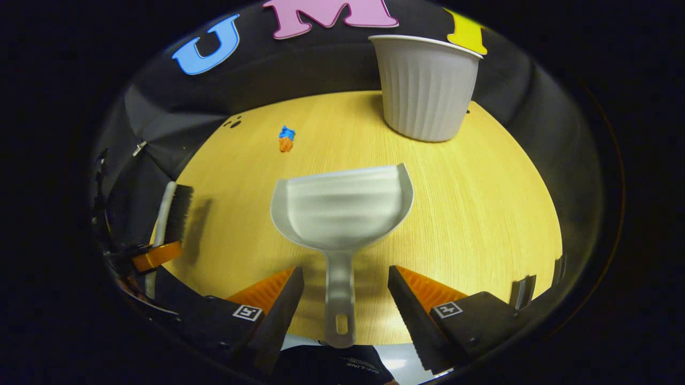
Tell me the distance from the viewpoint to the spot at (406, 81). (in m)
0.207 m.
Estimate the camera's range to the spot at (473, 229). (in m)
0.199 m.
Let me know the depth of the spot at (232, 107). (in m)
0.518 m.
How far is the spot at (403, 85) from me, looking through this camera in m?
0.220 m.
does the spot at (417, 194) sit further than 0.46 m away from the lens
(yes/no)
No.
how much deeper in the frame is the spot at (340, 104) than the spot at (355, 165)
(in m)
0.150 m.
